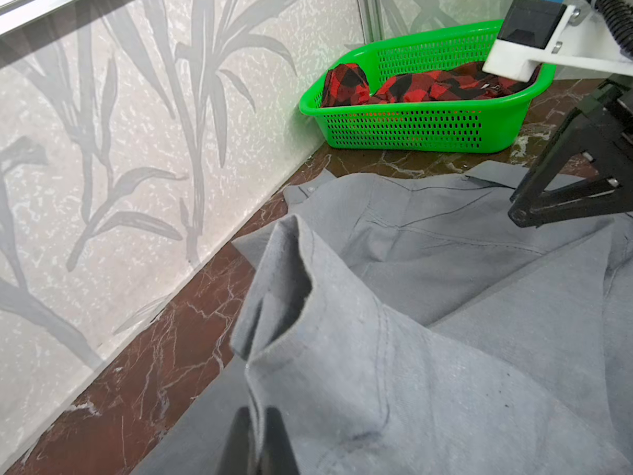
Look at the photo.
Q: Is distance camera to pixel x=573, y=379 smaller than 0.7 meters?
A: yep
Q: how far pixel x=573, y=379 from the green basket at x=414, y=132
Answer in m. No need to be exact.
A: 0.37
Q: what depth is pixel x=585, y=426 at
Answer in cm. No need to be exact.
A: 28
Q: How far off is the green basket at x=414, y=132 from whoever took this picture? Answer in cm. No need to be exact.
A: 58
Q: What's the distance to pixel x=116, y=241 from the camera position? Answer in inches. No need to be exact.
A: 19
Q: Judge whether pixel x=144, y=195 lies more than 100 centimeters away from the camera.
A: nope
